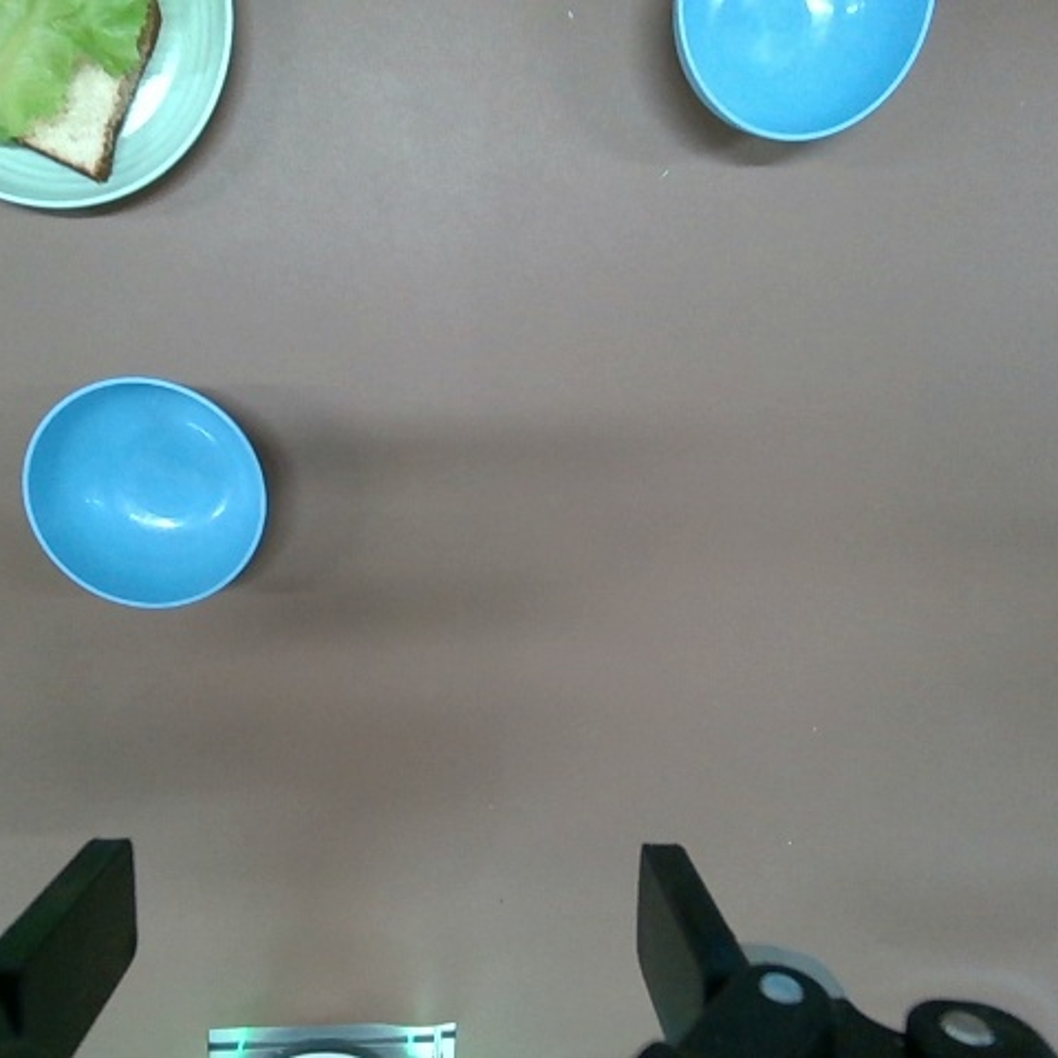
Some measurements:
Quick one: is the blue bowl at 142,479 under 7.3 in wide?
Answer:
yes
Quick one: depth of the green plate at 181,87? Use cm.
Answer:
about 46.4 cm
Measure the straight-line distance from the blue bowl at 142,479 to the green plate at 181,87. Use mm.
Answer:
about 223 mm
